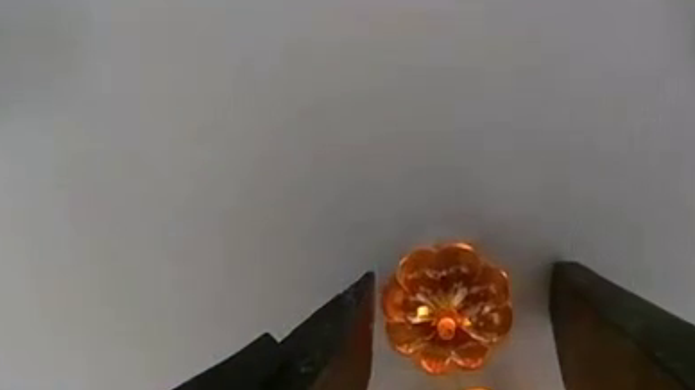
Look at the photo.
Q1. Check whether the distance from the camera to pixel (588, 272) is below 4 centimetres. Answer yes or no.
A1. No

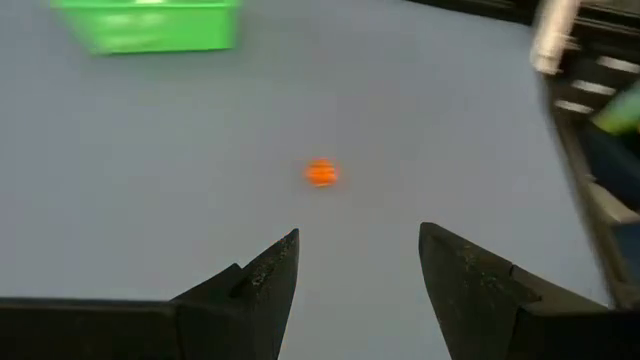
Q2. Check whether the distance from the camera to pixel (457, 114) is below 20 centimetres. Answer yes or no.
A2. No

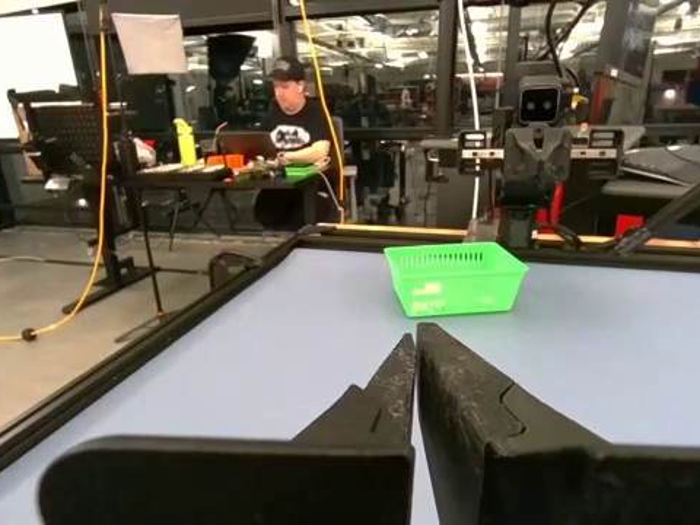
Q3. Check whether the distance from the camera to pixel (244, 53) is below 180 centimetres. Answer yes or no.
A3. No

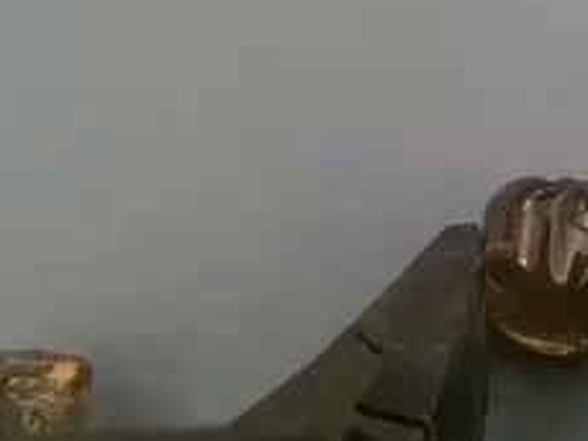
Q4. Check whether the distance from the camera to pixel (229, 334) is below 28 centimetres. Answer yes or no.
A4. Yes

